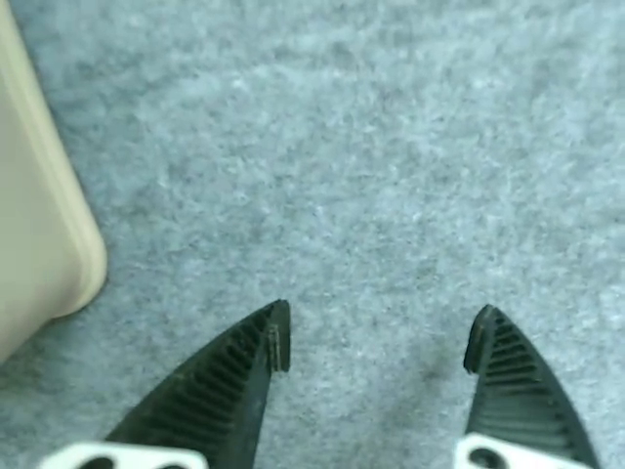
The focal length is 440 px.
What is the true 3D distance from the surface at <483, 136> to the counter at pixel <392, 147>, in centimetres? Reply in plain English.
As the crow flies, the surface at <483, 136> to the counter at pixel <392, 147> is 2.4 centimetres.
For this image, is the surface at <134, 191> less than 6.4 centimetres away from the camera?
no
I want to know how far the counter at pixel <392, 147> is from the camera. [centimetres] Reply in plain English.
The counter at pixel <392, 147> has a depth from the camera of 11.2 centimetres.
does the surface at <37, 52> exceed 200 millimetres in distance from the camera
no
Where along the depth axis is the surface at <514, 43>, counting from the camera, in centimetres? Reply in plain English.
The surface at <514, 43> has a depth from the camera of 10.7 centimetres.
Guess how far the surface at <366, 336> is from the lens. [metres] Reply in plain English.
Seen from the camera, the surface at <366, 336> lies at a depth of 0.129 metres.
